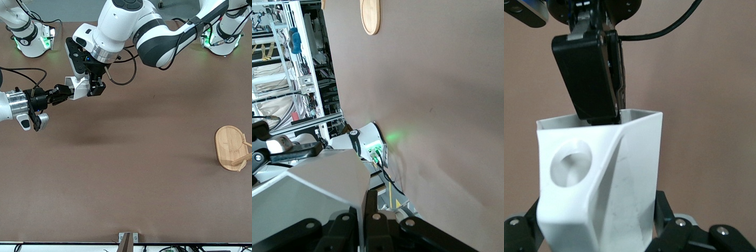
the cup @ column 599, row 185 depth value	4 in
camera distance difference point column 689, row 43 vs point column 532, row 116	4 in
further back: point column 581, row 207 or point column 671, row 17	Point column 671, row 17
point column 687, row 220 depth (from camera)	4 in
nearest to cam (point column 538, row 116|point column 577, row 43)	Point column 577, row 43
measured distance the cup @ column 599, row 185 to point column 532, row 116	19 in
